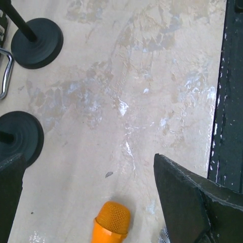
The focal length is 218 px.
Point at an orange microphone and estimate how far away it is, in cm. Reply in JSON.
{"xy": [112, 224], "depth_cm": 28.1}
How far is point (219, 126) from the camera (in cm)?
32.2
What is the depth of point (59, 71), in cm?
41.3
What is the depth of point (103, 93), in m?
0.381
